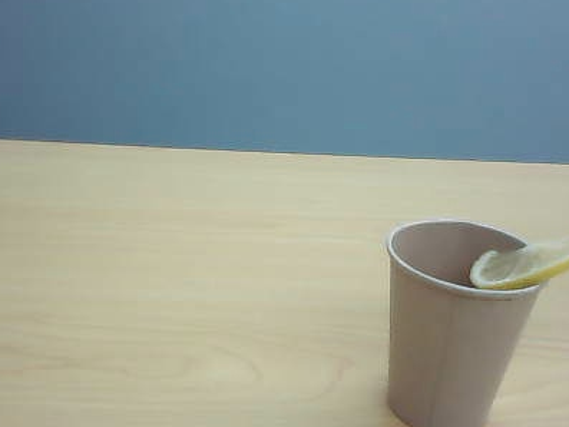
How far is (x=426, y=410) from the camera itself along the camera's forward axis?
1.070ft

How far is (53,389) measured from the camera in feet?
1.151

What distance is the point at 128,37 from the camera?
0.689m

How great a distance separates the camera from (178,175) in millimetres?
656

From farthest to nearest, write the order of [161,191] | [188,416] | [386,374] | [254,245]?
[161,191] → [254,245] → [386,374] → [188,416]

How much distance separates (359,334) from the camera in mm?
413

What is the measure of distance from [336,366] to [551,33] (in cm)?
47.6

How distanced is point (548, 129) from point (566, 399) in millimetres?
432

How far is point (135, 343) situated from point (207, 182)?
27.3 cm

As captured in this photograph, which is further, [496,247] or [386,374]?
[386,374]

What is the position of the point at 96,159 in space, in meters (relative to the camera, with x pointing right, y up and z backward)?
(-0.199, 0.057, -0.689)

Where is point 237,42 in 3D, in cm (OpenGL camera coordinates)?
(-5.0, 17.9, -69.0)

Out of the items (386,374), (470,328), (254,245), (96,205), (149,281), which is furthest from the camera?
(96,205)

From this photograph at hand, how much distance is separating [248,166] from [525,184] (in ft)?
0.933

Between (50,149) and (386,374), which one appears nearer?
(386,374)

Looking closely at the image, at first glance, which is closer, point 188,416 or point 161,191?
point 188,416

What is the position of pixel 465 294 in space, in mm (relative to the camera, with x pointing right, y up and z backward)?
(79, -35, -286)

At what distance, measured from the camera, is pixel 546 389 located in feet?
1.222

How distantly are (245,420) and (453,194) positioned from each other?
0.380 m

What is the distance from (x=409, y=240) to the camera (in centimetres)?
34.3

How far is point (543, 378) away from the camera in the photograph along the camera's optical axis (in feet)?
1.250

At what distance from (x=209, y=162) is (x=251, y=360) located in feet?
1.142

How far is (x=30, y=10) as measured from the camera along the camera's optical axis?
2.225ft
